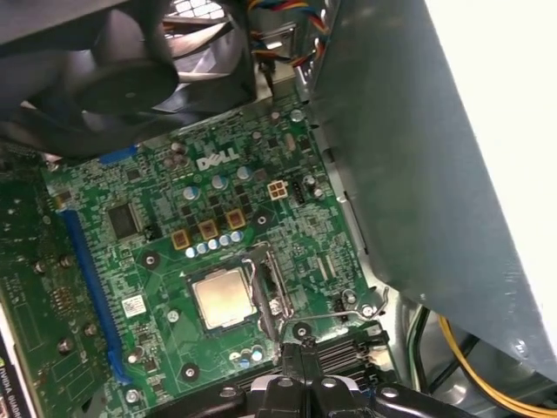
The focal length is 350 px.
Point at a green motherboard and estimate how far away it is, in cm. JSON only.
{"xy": [219, 204], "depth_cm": 21.9}
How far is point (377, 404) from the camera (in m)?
0.099
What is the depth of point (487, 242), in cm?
9.0
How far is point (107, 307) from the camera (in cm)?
21.4
